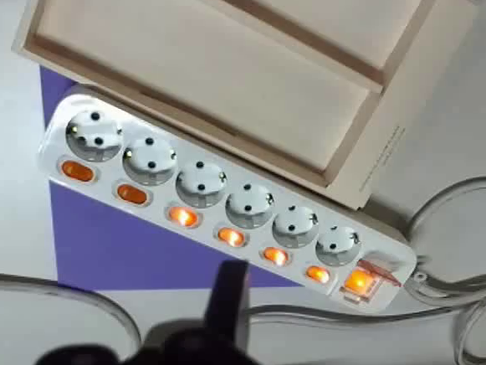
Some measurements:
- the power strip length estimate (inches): 11.8
